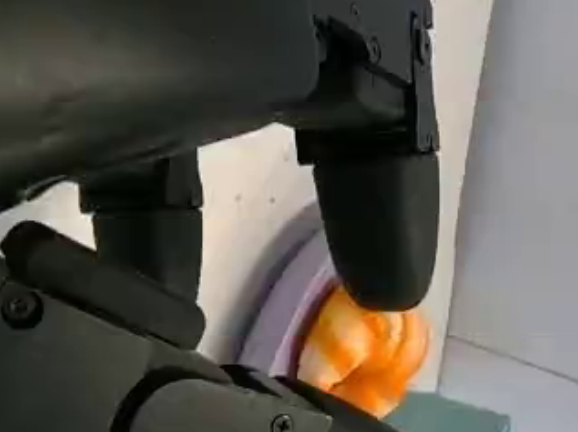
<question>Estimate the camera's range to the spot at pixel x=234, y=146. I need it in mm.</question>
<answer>Around 279 mm.</answer>
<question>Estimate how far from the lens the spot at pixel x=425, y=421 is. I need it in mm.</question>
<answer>Looks like 548 mm.</answer>
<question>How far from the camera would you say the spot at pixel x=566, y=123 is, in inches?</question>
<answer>About 22.5 in.</answer>
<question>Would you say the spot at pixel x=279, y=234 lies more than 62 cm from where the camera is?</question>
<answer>no</answer>
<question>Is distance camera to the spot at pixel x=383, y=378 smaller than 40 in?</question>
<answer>yes</answer>
